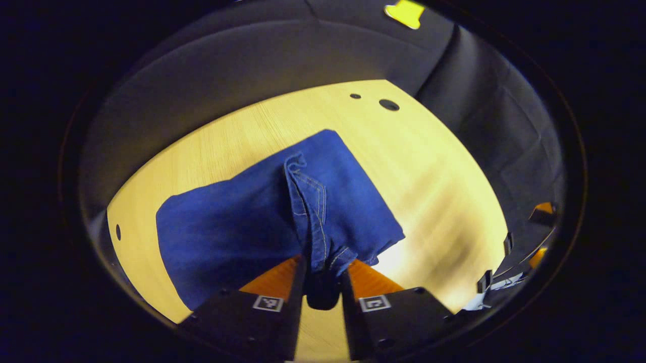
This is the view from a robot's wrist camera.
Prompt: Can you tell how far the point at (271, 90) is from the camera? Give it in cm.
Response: 25.1 cm

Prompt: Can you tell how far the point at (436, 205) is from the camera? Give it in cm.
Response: 24.8 cm

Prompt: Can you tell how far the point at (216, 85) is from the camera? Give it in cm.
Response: 16.1 cm

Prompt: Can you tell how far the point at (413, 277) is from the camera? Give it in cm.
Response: 19.3 cm

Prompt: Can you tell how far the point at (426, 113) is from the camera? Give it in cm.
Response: 35.8 cm

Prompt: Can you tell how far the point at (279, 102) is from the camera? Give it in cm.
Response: 29.0 cm

